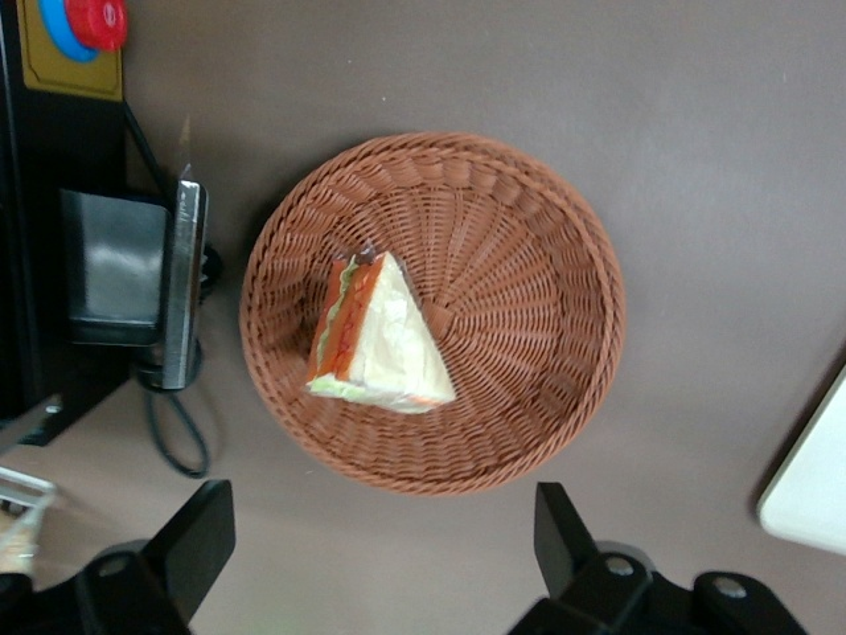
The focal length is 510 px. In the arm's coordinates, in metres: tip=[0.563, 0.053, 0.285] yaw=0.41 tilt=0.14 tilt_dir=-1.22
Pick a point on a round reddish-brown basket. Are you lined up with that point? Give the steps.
Round reddish-brown basket: at (506, 252)
Where the gripper would land: (410, 302)
Offset right in the picture ≈ 0.076 m
Offset up in the picture ≈ 0.029 m
Picture right, in the arm's axes = (cos(yaw), sin(yaw)) = (cos(0.41), sin(0.41)) = (0.917, 0.399)
Picture up, in the arm's axes = (-sin(yaw), cos(yaw)) = (-0.399, 0.917)
Move = offset right · picture right + offset up · picture up = 0.076 · (0.917, 0.399) + 0.029 · (-0.399, 0.917) = (0.058, 0.057) m
Target = tip + move = (0.563, 0.053) + (0.058, 0.057) = (0.621, 0.110) m
Length of the move = √(0.058² + 0.057²) = 0.081 m
Lined up (within 0.02 m)? 0.081 ≥ 0.02, so no
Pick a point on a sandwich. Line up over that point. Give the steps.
Sandwich: at (374, 351)
Where the gripper would land: (410, 302)
Offset right in the picture ≈ -0.022 m
Offset up in the picture ≈ -0.021 m
Picture right, in the arm's axes = (cos(yaw), sin(yaw)) = (cos(0.41), sin(0.41)) = (0.917, 0.399)
Picture up, in the arm's axes = (-sin(yaw), cos(yaw)) = (-0.399, 0.917)
Move = offset right · picture right + offset up · picture up = -0.022 · (0.917, 0.399) + (-0.021) · (-0.399, 0.917) = (-0.012, -0.028) m
Target = tip + move = (0.563, 0.053) + (-0.012, -0.028) = (0.551, 0.025) m
Length of the move = √((-0.012)² + (-0.028)²) = 0.030 m
Already lined up (within 0.02 m)? 0.030 ≥ 0.02, so no
